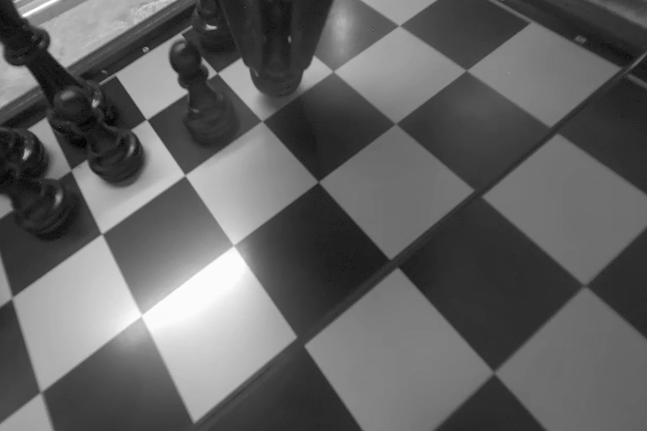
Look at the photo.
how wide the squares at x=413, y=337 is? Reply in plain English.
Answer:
2.7 cm wide.
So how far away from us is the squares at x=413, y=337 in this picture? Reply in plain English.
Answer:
I'd estimate 7.4 cm.
